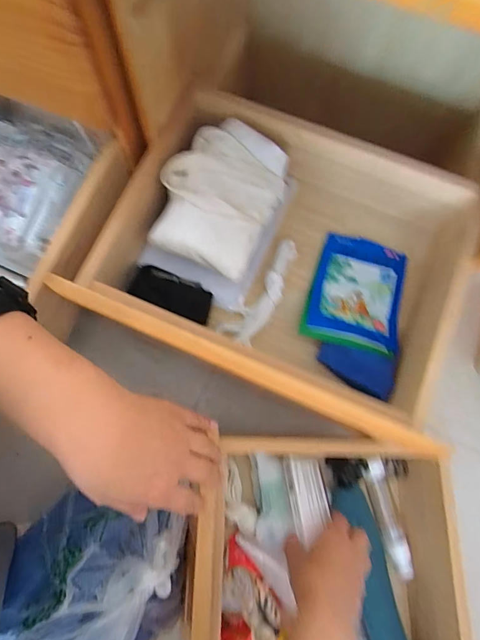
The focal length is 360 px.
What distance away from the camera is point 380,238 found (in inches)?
19.89

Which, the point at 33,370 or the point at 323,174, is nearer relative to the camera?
the point at 33,370

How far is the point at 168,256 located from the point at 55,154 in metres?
0.202

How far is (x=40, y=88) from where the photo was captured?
13.51 inches

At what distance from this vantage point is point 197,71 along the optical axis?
441 mm

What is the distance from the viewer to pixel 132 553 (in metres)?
0.401

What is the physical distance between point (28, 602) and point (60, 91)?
511 millimetres

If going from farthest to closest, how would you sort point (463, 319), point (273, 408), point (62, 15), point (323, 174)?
point (463, 319) > point (273, 408) > point (323, 174) > point (62, 15)

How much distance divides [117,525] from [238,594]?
148 mm

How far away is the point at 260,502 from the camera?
0.460 metres

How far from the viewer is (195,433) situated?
11.83 inches

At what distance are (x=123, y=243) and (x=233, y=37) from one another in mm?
444

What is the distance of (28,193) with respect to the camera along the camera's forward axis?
45.0cm

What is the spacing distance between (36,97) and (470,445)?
0.737 meters

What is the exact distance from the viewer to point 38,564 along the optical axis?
395 mm

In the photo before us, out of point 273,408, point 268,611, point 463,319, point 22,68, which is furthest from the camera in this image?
point 463,319

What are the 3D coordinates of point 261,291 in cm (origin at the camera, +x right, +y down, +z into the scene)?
(2.7, -3.8, 46.4)

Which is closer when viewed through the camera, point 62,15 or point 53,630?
point 62,15

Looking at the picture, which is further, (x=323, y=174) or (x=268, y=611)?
(x=323, y=174)

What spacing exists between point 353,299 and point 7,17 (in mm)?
444

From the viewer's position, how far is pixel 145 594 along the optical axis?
40.0 centimetres

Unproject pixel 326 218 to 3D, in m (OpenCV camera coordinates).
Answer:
(0.124, -0.146, 0.513)

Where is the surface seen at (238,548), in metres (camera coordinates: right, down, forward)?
(-0.003, 0.279, 0.447)
